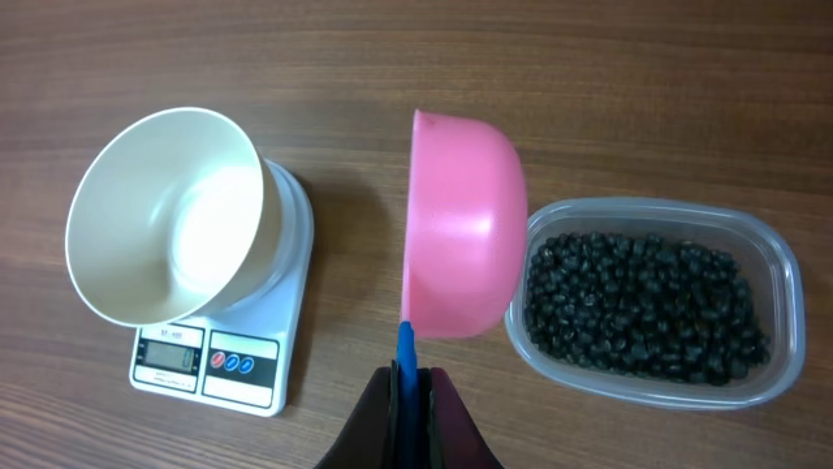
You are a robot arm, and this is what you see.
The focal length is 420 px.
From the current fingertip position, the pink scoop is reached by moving 1.4cm to the right, 3.7cm up and 3.0cm forward.
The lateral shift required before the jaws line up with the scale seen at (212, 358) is 17.1cm to the left.
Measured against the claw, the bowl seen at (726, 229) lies right.
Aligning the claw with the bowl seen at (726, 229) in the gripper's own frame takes 19.2cm to the right and 3.3cm down.
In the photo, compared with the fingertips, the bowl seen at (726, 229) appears higher.
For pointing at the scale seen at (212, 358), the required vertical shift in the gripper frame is down.
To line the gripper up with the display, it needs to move 21.8cm to the left.
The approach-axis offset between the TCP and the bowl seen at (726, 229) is 16.4cm.
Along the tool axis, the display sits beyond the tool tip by 21.7cm.
